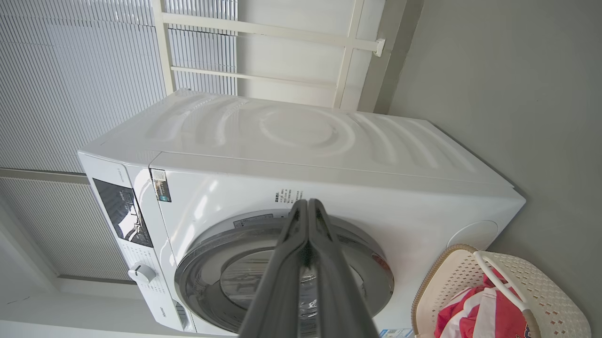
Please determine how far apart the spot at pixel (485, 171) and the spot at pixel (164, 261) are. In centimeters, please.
That's roughly 73.4 centimeters.
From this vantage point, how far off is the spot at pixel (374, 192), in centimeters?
Approximately 40.3 centimeters.
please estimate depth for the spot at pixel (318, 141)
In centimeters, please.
About 52.3 centimeters.
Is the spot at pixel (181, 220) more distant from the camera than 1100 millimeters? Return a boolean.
False
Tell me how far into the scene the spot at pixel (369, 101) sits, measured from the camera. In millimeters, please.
About 1149 millimeters from the camera.
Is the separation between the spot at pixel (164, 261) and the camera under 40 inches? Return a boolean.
True
